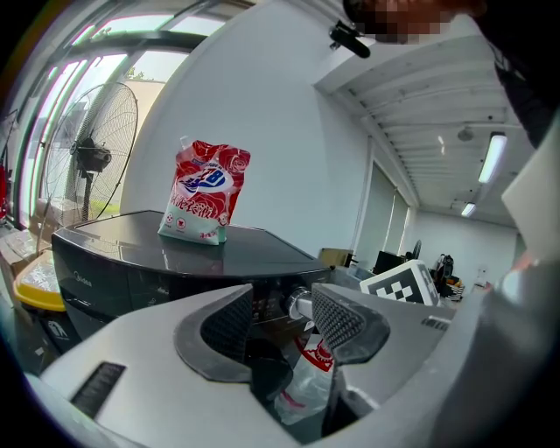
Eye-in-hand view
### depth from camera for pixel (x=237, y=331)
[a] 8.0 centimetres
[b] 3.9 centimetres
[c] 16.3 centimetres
a

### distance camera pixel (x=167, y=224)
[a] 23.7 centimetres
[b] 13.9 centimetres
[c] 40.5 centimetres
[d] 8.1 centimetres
a

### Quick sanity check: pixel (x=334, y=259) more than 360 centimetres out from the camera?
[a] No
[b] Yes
a

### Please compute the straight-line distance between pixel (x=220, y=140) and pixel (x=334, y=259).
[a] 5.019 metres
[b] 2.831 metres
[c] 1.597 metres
c

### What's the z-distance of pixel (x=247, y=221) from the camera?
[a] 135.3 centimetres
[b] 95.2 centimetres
b

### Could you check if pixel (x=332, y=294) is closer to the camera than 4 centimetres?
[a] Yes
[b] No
b

